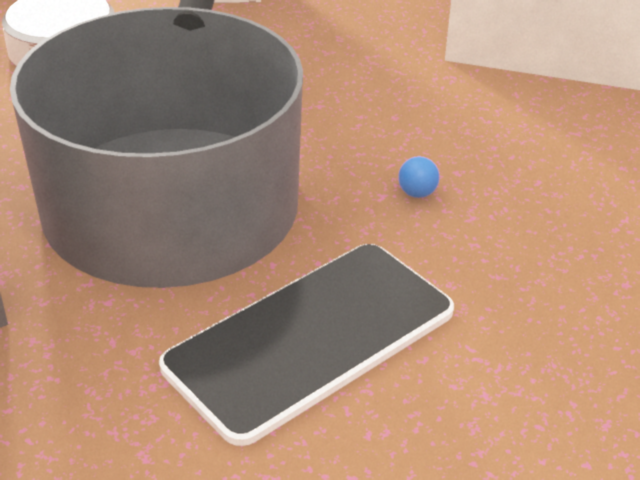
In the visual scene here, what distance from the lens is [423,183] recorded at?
65.5 centimetres

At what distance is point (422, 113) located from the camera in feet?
2.46

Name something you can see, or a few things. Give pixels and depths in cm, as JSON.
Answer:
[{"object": "ball", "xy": [418, 177], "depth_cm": 65.4}, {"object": "pot", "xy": [162, 108], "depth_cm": 71.1}]

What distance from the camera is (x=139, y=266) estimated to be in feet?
1.93

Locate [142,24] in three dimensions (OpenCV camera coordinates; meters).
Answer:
(-0.116, -0.141, 0.670)

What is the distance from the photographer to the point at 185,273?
0.59m

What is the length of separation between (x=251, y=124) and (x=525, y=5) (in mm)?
231

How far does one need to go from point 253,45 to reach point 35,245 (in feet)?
0.61

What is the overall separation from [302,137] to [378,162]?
0.06 metres

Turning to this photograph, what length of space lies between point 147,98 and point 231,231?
16.2cm

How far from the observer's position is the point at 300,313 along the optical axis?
1.883ft

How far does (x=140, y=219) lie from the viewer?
0.57 m

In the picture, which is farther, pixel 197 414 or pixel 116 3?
pixel 116 3

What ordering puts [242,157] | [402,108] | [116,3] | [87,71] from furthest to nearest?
[116,3], [402,108], [87,71], [242,157]

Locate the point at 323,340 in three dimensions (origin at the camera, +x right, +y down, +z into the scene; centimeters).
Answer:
(0.2, 5.5, 55.8)

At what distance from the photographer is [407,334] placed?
56.3 cm

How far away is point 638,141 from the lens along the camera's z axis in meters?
0.73

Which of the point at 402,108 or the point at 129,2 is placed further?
the point at 129,2
